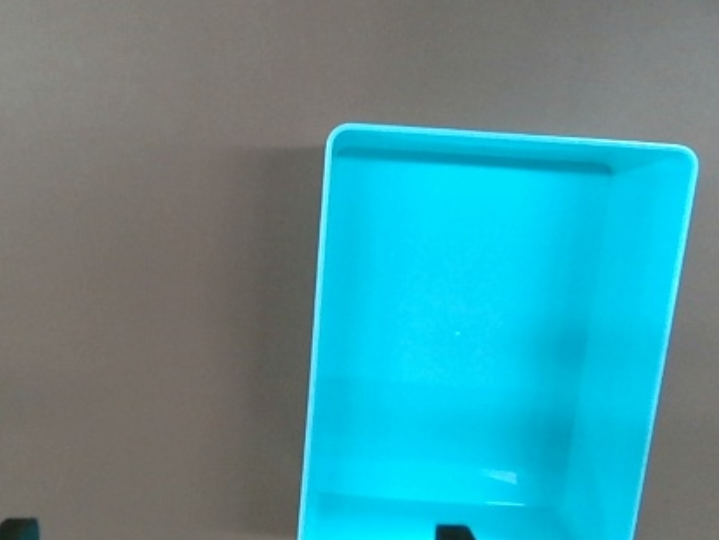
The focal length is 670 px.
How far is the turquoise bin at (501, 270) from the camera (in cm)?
49.4
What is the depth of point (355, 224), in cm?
54.3
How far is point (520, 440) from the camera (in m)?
0.574
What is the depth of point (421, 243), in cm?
54.5
